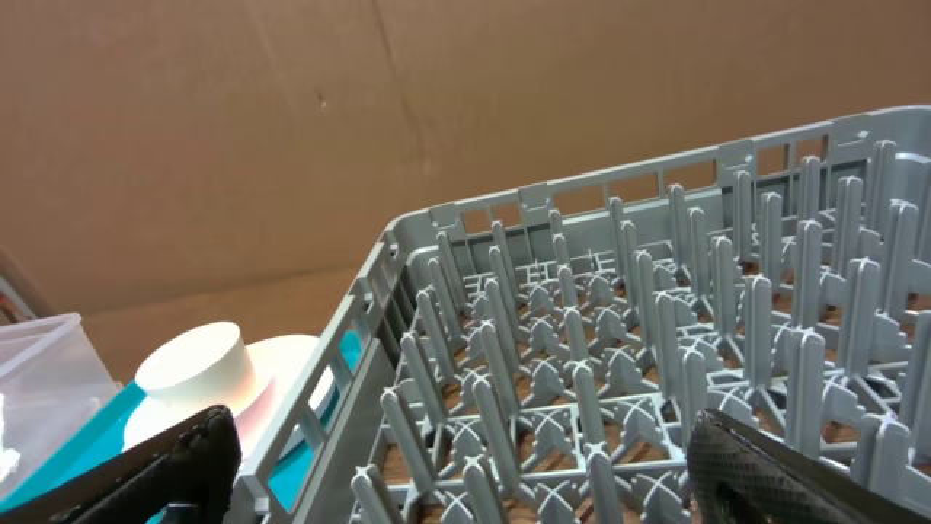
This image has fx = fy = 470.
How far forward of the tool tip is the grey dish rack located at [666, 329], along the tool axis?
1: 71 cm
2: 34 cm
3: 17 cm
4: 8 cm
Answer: 3: 17 cm
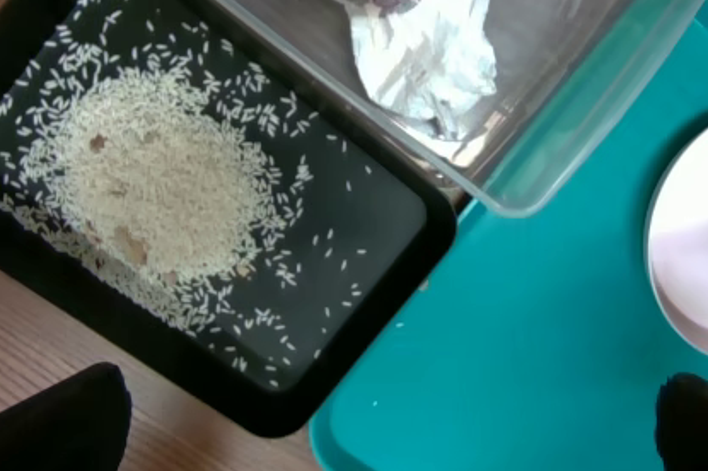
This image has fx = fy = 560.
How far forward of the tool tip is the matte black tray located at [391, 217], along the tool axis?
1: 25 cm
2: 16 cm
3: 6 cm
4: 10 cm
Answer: 1: 25 cm
